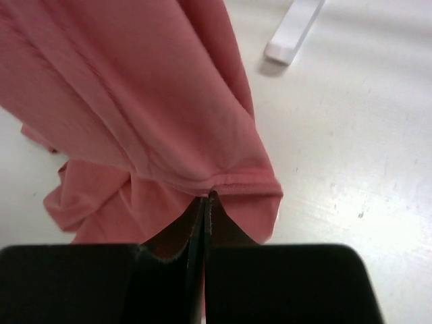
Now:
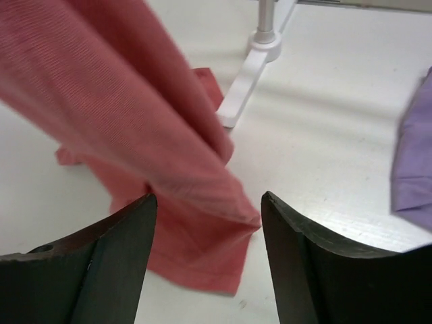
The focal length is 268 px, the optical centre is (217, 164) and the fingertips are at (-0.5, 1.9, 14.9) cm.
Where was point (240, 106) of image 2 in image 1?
[300, 36]
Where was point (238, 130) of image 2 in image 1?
[295, 67]
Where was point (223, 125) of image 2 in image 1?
[277, 58]
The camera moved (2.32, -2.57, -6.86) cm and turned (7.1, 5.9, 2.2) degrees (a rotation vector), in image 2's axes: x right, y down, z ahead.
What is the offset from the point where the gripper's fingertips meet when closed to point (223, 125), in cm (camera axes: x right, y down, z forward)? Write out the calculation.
In image 1: (277, 58)
Lens distortion: small
Corrected for the turn = (277, 58) rotated by (-7.1, -5.9, -2.2) degrees = (244, 95)
Parallax in y = 95 − 125 = -30 px
Pixels from centre = 95 − 164 = -69 px
Depth = (focal length × move down − pixels from centre × move ahead) ÷ parallax = (268 × (-2.57) − (-69) × (-6.86)) ÷ (-30) = (-688.76 − 473.34) ÷ (-30) = -1162.1 ÷ (-30) = 38.7 cm
Right of the camera = (x − centre x) × depth ÷ focal length = (223 − 217) × 38.7 ÷ 268 = 0.9 cm
Down from the camera = (y − centre y) × depth ÷ focal length = (125 − 164) × 38.7 ÷ 268 = -5.6 cm
From the fingertips = (right, down, depth) − fingertips = (0.9, -5.6, 38.7) − (-0.5, 1.9, 14.9) = (1.4, -7.5, 23.8) cm
Between the fingers? no
